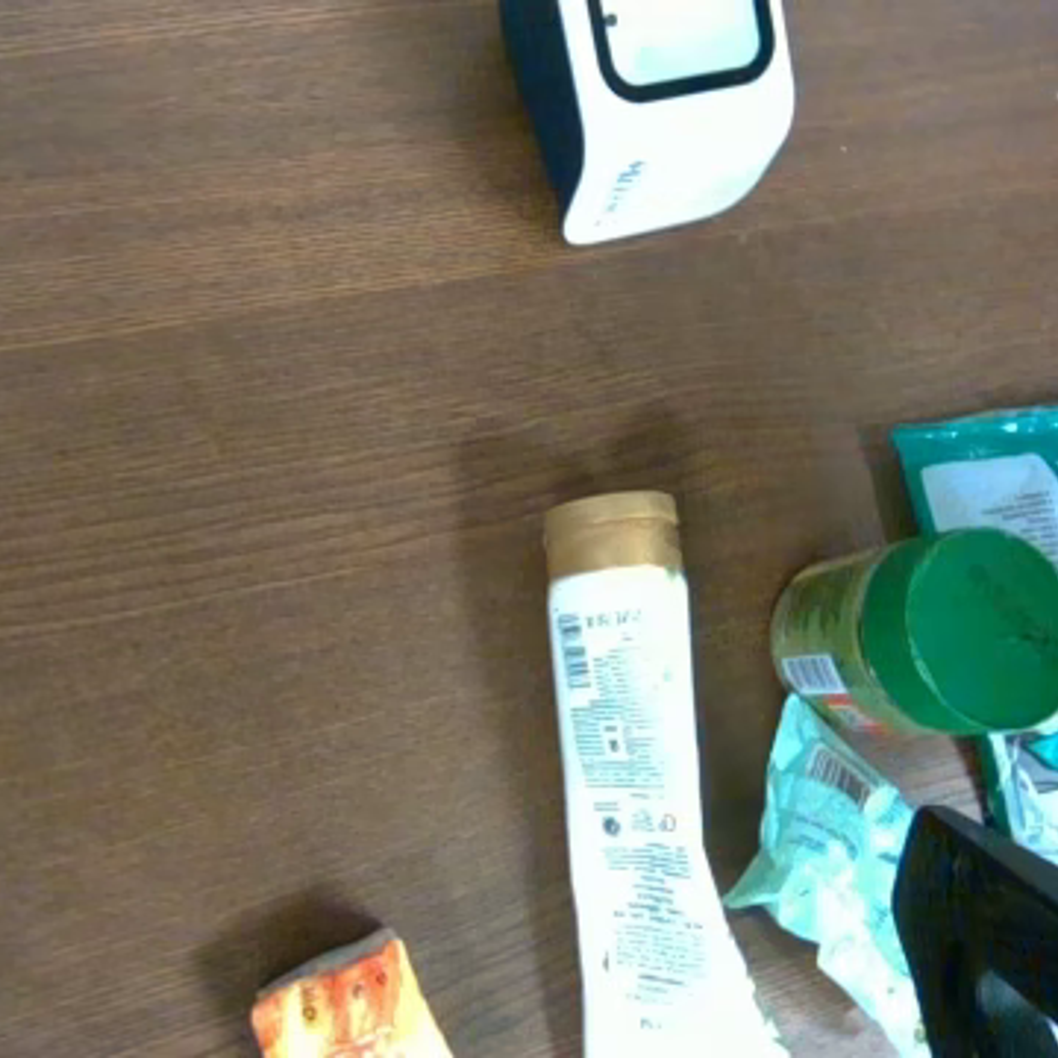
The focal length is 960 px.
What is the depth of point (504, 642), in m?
0.362
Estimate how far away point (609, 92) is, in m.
0.340
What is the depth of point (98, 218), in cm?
36.4
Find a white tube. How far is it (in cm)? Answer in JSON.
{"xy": [674, 1009], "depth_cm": 30.8}
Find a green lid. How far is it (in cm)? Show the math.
Pixel: (974, 633)
Edge pixels: (972, 530), (972, 733)
Apparent span = 733 - 530 = 203 px
Actual span ~ 6.5 cm
Distance from the camera = focal length * actual span / apparent span = 960 * 6.5 / 203 = 30.7 cm
